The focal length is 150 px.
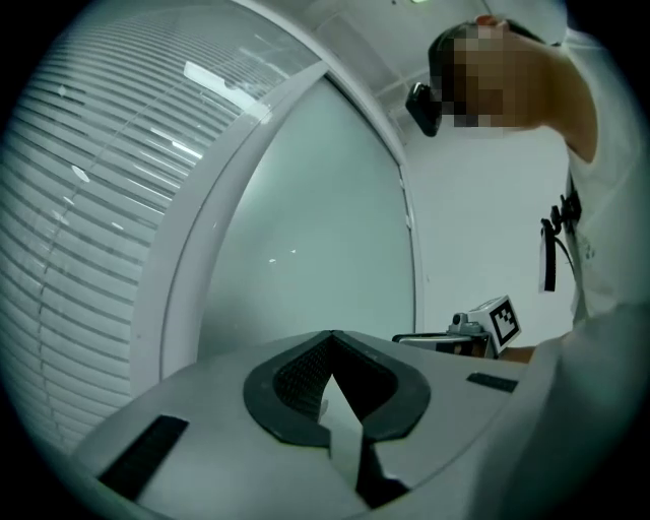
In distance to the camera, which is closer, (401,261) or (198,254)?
(198,254)

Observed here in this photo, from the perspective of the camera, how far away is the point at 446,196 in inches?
37.00

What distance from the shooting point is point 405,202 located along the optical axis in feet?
3.186

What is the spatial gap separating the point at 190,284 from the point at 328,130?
620mm

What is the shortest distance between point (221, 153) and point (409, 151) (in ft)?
6.131

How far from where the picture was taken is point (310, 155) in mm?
376

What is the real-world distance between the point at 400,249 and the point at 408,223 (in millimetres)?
287

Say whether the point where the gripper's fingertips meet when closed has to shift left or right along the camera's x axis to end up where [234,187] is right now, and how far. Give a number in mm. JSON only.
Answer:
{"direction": "left", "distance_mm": 132}

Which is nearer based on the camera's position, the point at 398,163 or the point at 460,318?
the point at 460,318

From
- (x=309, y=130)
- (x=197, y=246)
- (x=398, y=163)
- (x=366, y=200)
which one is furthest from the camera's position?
(x=398, y=163)

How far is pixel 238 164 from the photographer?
7.07 inches

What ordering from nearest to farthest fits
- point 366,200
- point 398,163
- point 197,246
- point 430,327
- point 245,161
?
point 197,246, point 245,161, point 366,200, point 430,327, point 398,163

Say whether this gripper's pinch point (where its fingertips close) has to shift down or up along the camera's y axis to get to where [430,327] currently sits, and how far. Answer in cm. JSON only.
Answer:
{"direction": "down", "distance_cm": 35.4}

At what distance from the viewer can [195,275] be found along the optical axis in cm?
13.4

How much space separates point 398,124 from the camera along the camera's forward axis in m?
1.319

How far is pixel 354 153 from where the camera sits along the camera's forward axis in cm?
57.2

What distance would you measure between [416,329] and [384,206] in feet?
2.118

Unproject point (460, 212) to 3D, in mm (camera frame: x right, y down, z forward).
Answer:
(927, -318, 837)

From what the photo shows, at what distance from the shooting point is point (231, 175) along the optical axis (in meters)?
0.172

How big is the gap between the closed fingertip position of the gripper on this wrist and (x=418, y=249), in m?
0.922

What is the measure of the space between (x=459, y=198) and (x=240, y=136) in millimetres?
1319

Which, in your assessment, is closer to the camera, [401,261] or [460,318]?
[460,318]

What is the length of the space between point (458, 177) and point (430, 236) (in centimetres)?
58.5

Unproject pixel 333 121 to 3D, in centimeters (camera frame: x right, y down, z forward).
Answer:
(3.0, -56.9, 50.8)

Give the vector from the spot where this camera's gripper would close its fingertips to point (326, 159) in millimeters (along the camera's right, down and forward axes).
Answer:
(-8, -358, 315)

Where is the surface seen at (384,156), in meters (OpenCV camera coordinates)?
(0.388, -0.684, 0.881)

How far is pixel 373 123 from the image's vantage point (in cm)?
80.7
